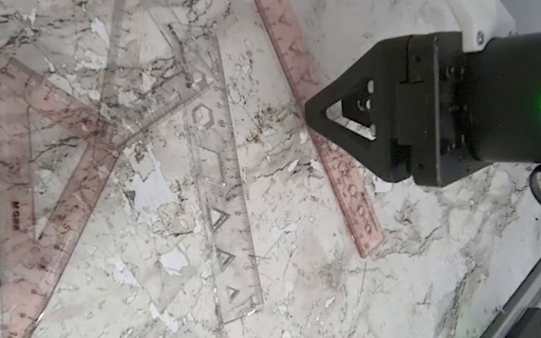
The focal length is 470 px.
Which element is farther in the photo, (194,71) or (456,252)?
(456,252)

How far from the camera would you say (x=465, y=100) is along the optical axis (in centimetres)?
20.7

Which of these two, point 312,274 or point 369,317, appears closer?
point 312,274

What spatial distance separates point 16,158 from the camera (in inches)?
8.07

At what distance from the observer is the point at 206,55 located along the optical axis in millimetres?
278

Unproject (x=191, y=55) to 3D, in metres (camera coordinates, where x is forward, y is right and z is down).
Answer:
(0.272, -0.046, -0.061)

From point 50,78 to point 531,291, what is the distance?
463mm

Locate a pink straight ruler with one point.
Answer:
(303,88)

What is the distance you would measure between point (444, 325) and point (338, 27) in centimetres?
23.5

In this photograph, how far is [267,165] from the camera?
0.293 meters

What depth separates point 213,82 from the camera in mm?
278

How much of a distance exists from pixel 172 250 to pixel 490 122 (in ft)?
0.528

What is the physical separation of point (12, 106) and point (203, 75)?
0.105 meters

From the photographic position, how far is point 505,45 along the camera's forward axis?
20.1cm

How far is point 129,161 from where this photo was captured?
0.237 m

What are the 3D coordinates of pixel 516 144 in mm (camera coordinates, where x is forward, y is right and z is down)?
(193, 99, -9)

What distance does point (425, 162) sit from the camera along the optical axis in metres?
0.209

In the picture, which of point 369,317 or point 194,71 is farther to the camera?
point 369,317
